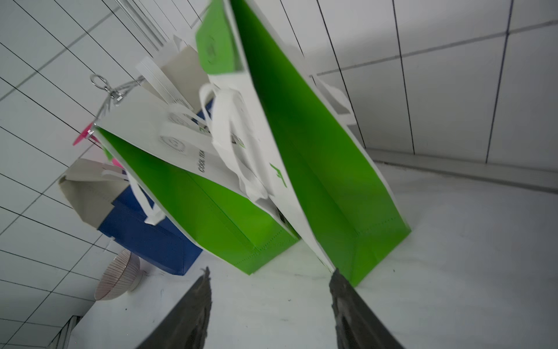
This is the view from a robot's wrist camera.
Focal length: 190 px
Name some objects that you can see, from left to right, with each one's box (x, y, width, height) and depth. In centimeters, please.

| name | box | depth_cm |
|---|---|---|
| striped bowl | [94, 249, 49, 51] | 45.0 |
| green and white paper bag | [95, 80, 203, 194] | 25.9 |

